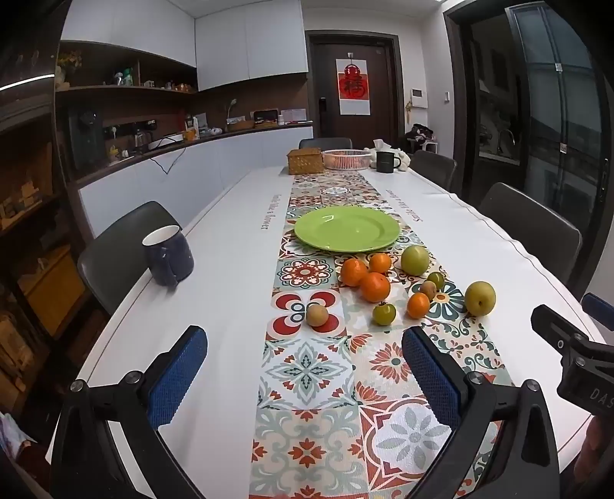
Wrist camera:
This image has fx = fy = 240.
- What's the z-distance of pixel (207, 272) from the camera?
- 40.5 centimeters
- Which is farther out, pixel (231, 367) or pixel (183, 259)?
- Pixel (183, 259)
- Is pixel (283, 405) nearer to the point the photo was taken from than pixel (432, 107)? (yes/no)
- Yes
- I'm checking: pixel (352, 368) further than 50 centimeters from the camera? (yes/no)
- No
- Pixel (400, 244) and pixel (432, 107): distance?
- 229.8 centimeters
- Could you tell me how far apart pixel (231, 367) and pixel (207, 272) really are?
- 21.5 centimeters
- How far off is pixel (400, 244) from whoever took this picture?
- 43.6 centimeters
